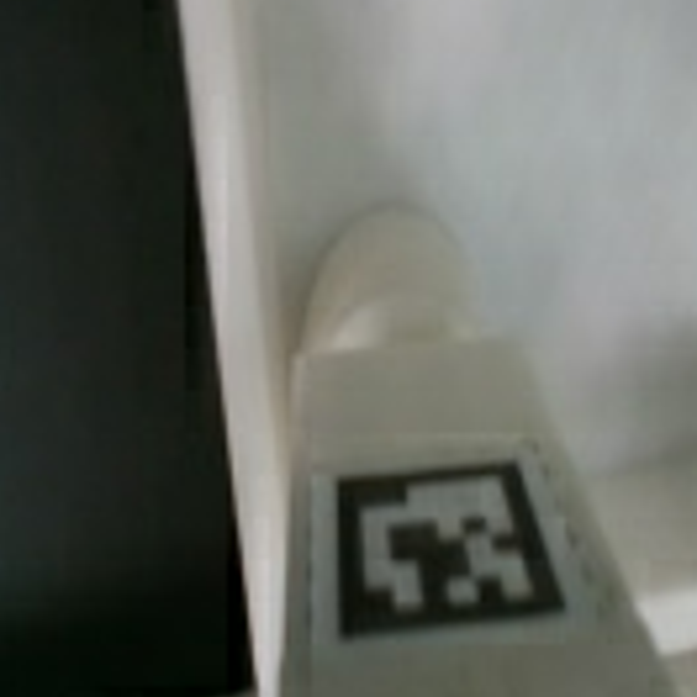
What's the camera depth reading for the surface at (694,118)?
5.7 inches.
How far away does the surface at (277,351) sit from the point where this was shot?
5.4 inches.
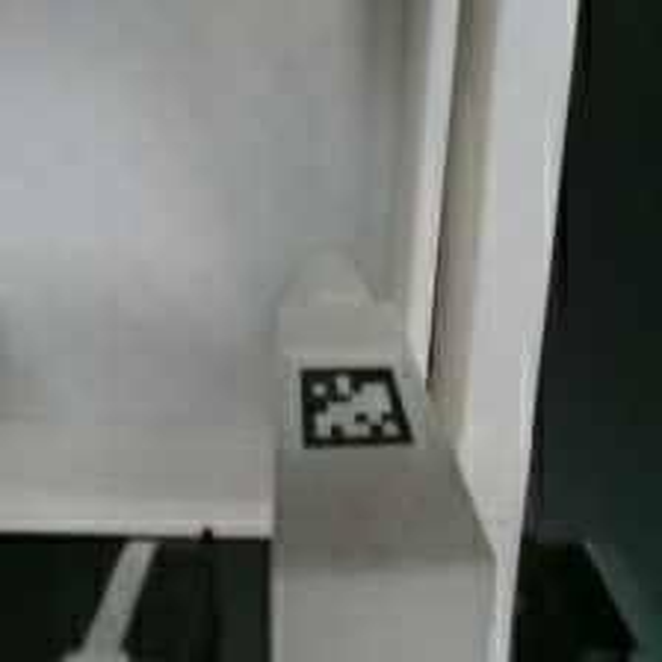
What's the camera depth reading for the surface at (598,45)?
5.7 inches.
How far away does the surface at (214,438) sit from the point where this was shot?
5.9 inches.
